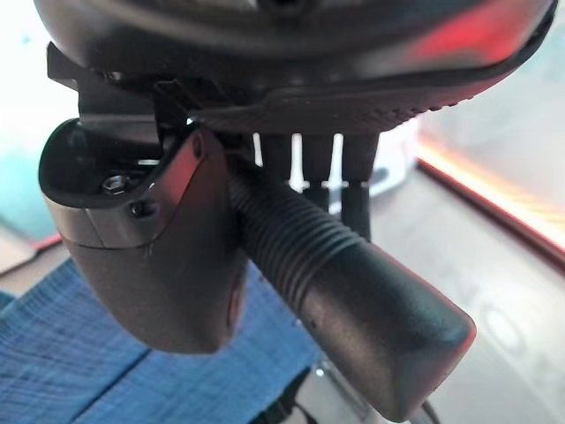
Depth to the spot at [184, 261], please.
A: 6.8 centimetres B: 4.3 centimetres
A: 6.8 centimetres
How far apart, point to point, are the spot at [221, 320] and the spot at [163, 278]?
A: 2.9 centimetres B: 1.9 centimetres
A: 2.9 centimetres
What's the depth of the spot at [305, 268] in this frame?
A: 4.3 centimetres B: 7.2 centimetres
B: 7.2 centimetres
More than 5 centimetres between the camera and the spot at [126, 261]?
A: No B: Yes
B: Yes
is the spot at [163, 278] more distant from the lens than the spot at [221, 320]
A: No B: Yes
A: No
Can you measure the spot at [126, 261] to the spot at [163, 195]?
1.7 centimetres
